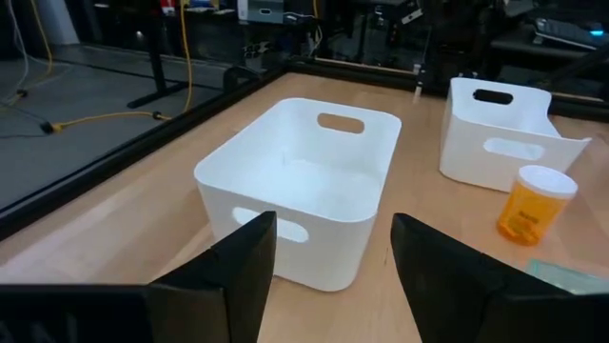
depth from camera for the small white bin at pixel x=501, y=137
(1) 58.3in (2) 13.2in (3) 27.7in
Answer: (2)
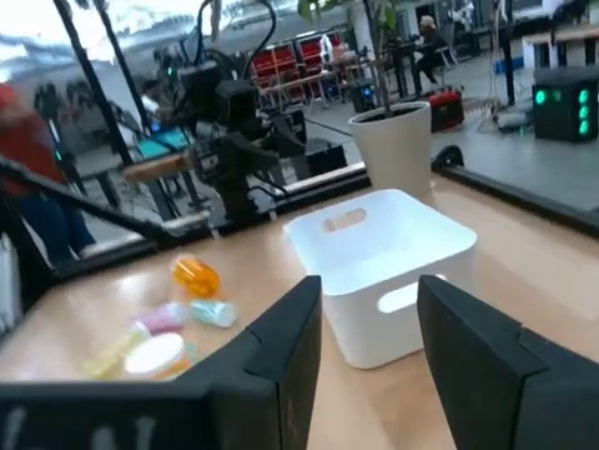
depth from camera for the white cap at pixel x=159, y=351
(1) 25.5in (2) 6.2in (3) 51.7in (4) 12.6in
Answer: (4)
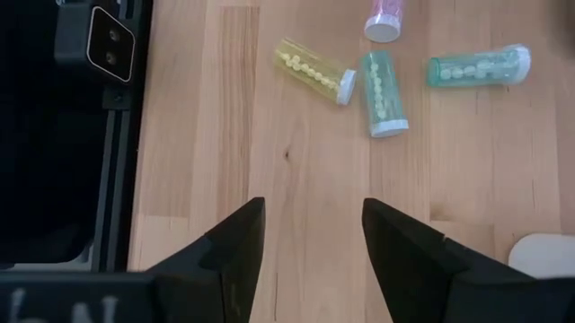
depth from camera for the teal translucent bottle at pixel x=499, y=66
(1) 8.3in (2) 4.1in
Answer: (1)
